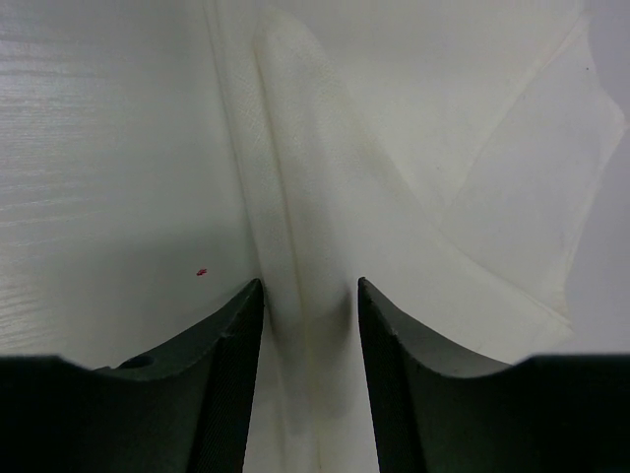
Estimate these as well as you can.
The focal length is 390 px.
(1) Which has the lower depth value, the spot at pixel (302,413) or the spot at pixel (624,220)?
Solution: The spot at pixel (302,413)
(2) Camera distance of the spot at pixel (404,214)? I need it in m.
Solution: 0.191 m
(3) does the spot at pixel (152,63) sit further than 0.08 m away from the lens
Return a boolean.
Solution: True
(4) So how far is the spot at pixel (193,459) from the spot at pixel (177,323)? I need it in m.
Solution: 0.073 m
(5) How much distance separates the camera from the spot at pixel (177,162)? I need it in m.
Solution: 0.130 m
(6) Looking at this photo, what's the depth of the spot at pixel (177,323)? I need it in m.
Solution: 0.136 m
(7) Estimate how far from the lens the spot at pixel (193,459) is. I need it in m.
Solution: 0.068 m
